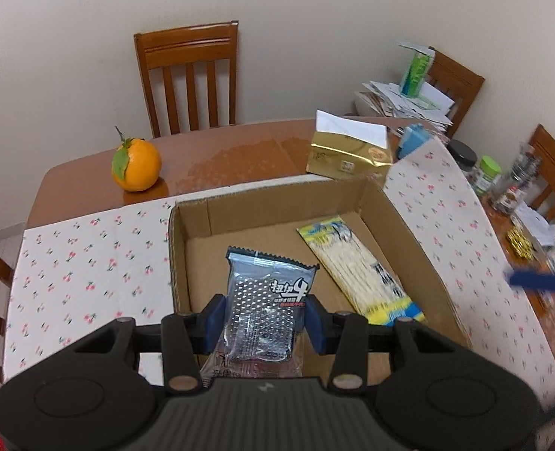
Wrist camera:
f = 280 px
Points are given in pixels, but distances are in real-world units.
Let me check the distance from the spot at (494, 256) to the spot at (191, 56). Answer in a sentence.
The spot at (191, 56) lies at a distance from the spot at (494, 256) of about 42.0 inches.
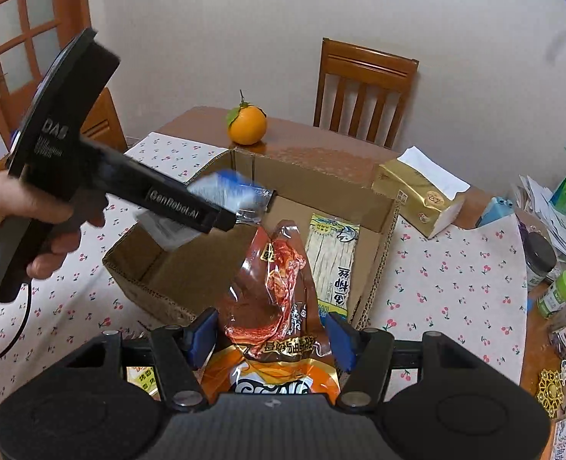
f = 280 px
Let me check the distance from the spot at (222, 146) to the spot at (136, 361). Answer in a sentence.
The spot at (136, 361) lies at a distance from the spot at (222, 146) of about 20.2 inches.
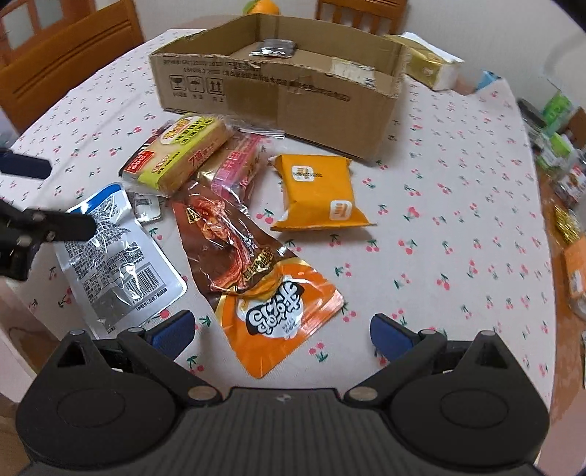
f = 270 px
Let me check the distance from the spot at (265, 192) to the spot at (102, 301). Answer in a sentence.
The spot at (102, 301) lies at a distance from the spot at (265, 192) of about 5.9 inches.
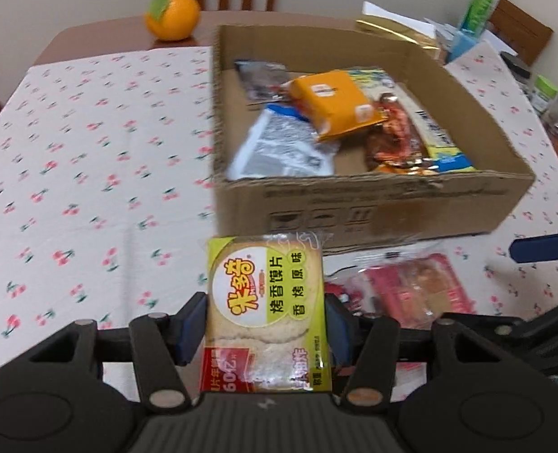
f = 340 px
Let me check the distance from the spot at (48, 121) to the spot at (152, 147). Answer in a sentence.
The spot at (152, 147) lies at a distance from the spot at (48, 121) of about 5.6 inches.
